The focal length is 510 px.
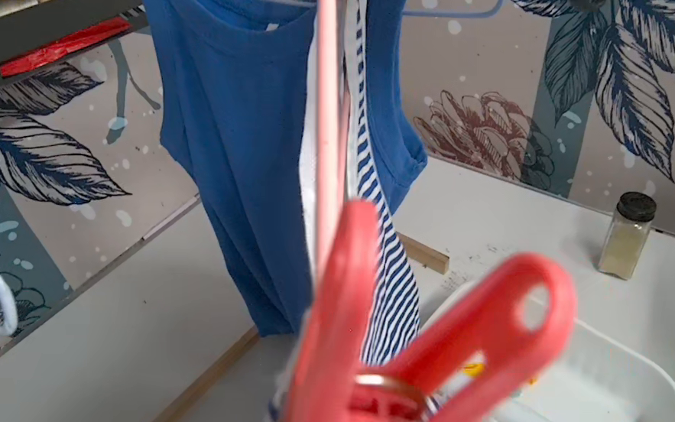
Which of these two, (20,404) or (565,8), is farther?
(565,8)

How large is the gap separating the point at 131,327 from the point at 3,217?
20.4 centimetres

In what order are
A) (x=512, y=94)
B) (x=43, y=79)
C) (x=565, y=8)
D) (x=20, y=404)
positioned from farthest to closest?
(x=512, y=94), (x=565, y=8), (x=43, y=79), (x=20, y=404)

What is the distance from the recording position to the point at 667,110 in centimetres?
71.8

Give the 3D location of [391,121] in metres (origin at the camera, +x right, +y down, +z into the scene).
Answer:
(0.045, -0.068, 0.419)

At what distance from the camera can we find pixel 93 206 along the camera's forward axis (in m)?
0.756

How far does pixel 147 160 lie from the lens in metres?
0.818

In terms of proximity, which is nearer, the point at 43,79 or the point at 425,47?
the point at 43,79

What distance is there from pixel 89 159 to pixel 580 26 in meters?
0.720

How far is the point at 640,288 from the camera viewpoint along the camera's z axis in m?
0.660

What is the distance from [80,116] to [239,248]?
329mm

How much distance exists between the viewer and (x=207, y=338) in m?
0.641

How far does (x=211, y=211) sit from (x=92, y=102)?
30.3 centimetres

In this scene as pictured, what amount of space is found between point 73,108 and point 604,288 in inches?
29.01

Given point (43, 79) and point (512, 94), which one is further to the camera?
point (512, 94)

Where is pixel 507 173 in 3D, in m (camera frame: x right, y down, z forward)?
(0.311, -0.064, 0.925)

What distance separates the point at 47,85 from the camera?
663 millimetres

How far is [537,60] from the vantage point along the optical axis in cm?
78.8

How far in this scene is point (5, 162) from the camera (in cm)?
64.6

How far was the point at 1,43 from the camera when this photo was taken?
0.427m

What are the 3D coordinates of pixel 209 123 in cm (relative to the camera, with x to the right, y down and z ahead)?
(-12.1, -7.8, 49.7)

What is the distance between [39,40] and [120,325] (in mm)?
346

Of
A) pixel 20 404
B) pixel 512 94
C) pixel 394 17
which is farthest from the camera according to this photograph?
pixel 512 94
